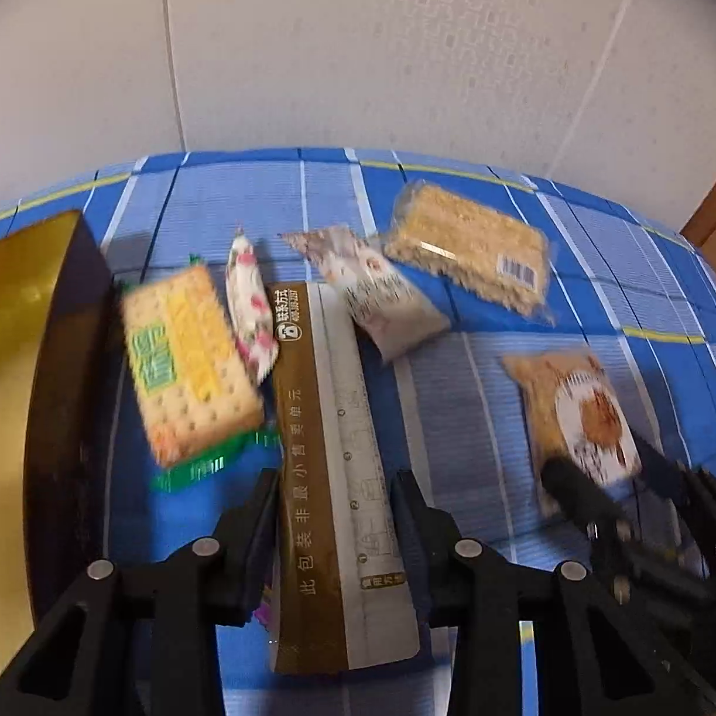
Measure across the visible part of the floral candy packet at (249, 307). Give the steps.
Physical size ≈ 1.8 cm
Edge pixels: (229, 313), (269, 303)
Size in the image = √((269 − 229)² + (313 − 303)²) = 41 px
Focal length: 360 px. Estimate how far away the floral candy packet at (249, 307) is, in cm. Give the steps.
Distance from the camera = focal length × physical size ÷ size in the image = 360 × 1.8 ÷ 41 = 15.8 cm
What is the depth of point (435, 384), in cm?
16.5
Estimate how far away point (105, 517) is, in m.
0.121
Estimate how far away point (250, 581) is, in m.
0.072
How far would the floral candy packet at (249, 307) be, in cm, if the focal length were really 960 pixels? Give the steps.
Distance from the camera = focal length × physical size ÷ size in the image = 960 × 1.8 ÷ 41 = 42.1 cm
